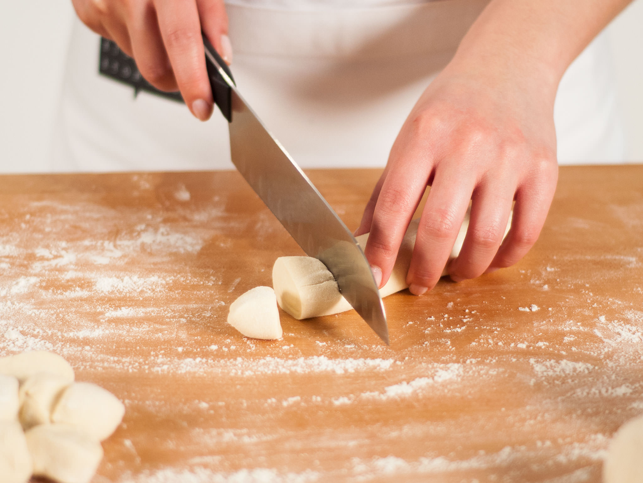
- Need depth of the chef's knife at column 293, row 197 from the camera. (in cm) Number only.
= 53
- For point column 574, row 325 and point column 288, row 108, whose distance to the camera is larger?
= point column 288, row 108
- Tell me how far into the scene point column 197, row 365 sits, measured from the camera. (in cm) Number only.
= 47
